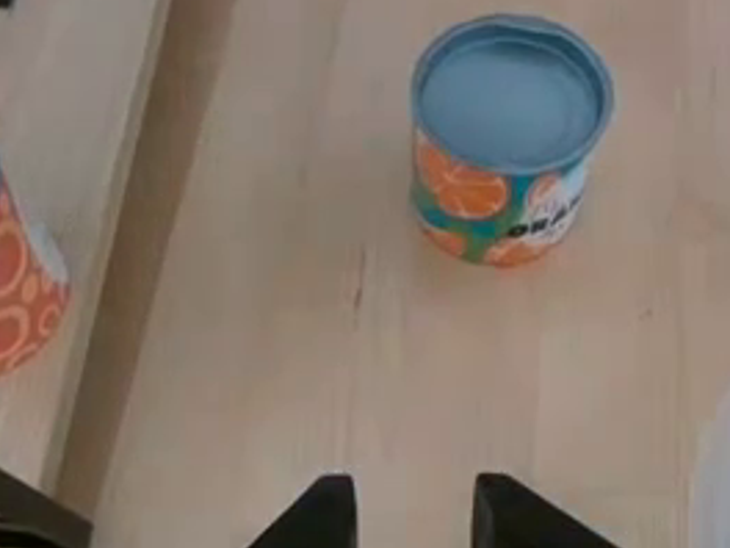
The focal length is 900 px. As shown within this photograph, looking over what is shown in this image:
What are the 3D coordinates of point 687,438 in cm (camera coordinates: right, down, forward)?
(10.6, 5.5, 29.7)

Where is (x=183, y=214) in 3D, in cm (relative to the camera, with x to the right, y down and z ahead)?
(-7.0, -2.2, 34.4)

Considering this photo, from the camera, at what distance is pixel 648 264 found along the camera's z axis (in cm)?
32.9

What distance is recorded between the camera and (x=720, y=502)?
0.804 ft

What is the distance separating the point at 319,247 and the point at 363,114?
0.063 m

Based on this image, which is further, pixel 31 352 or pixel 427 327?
pixel 427 327

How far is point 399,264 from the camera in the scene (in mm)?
331

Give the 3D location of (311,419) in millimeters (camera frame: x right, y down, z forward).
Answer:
(-19, 50, 303)

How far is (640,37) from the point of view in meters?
0.380

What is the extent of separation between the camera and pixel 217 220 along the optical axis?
34.2 centimetres

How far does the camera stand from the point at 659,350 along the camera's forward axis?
31.2cm

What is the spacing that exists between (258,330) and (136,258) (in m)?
0.057

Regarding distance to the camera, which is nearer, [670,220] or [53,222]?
[53,222]

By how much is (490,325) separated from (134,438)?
130 mm

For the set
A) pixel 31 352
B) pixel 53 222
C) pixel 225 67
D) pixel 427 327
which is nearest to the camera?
pixel 31 352

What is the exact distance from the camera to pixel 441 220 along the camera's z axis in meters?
0.318

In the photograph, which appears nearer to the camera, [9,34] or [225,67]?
[9,34]

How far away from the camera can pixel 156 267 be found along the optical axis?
1.092 feet

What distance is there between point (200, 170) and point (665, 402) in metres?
0.192

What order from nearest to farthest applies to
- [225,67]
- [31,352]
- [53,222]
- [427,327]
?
[31,352], [53,222], [427,327], [225,67]

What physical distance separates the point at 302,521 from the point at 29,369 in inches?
7.91

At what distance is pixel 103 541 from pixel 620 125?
24.6 cm

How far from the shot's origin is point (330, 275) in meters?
0.329
